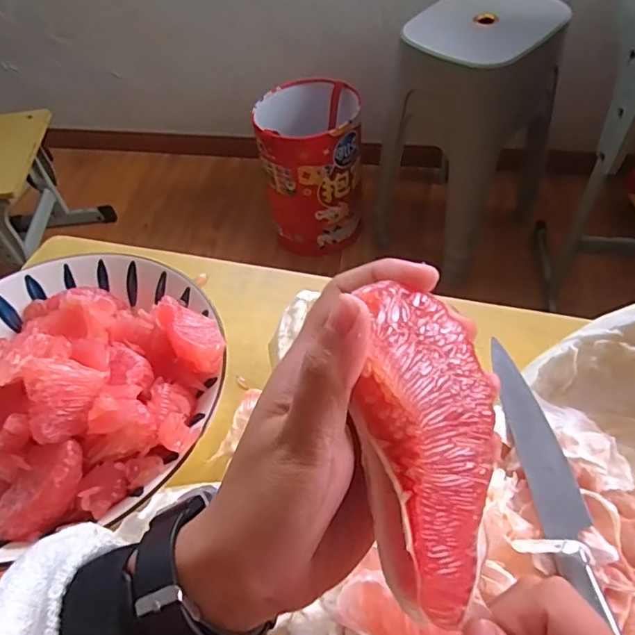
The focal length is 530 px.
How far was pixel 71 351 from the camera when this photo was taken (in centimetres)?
30.3

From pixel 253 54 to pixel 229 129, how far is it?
243 millimetres

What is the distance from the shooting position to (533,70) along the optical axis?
1054mm

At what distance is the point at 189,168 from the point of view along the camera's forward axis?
172.8cm

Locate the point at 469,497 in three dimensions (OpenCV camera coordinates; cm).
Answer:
(5.2, 6.1, 18.2)

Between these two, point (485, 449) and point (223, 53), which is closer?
point (485, 449)

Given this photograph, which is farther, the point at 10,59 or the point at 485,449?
the point at 10,59

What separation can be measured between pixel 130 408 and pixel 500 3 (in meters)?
1.166

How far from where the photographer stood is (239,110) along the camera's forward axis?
1.660 m

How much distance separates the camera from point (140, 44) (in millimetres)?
1548

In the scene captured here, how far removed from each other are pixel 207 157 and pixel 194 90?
8.29 inches

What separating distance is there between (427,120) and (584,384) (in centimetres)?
92.9

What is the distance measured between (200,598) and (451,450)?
0.099 meters

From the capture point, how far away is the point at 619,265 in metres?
1.273

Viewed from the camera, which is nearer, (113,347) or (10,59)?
(113,347)

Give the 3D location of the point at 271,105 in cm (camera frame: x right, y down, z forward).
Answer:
(-11.0, -51.2, 129.3)

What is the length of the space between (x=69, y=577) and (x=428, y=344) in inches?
6.21

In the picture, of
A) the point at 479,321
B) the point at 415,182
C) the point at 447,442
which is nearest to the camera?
the point at 447,442

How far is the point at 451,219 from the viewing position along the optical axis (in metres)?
1.206

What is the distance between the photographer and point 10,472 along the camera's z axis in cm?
28.2

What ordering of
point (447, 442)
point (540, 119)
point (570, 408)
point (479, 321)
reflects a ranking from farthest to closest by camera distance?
1. point (540, 119)
2. point (479, 321)
3. point (570, 408)
4. point (447, 442)

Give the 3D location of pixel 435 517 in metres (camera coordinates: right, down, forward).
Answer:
(0.038, 0.065, 0.174)

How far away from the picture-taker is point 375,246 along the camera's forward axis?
57.80 inches
